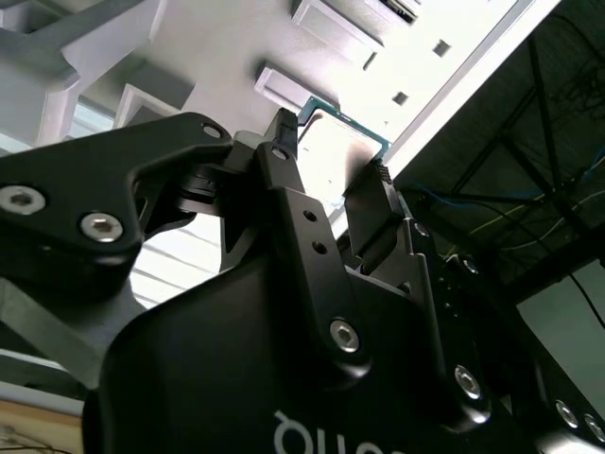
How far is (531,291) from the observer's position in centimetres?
117.8

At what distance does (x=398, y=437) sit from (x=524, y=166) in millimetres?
1151

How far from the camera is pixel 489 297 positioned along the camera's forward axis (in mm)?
112

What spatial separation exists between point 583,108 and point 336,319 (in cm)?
141.3

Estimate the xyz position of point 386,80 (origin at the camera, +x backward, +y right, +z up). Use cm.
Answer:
(-25.4, 5.8, 9.8)

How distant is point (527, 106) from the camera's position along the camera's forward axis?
1102 mm

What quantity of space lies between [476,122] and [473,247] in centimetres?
51.6

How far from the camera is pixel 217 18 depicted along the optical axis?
22.5 centimetres

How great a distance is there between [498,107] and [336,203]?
3.814 feet

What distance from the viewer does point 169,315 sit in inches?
2.48

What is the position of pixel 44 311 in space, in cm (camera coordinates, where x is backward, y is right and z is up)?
(-6.1, -4.2, -1.4)

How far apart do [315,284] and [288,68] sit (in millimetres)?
204

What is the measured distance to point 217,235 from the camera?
35.0cm

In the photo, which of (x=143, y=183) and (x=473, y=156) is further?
(x=473, y=156)

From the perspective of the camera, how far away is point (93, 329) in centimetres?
6.3

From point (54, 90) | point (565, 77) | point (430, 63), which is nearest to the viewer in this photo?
point (54, 90)

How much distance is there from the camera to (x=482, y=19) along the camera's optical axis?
0.231 metres

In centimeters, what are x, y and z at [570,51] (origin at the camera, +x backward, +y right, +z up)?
(-102.3, 74.6, 48.1)

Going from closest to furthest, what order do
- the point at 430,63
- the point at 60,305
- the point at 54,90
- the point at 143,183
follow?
1. the point at 60,305
2. the point at 143,183
3. the point at 54,90
4. the point at 430,63

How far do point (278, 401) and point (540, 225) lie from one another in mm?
1625

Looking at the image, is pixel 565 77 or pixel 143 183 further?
pixel 565 77

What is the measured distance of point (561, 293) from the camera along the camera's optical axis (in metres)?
1.126

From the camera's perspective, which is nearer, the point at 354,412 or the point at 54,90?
the point at 354,412
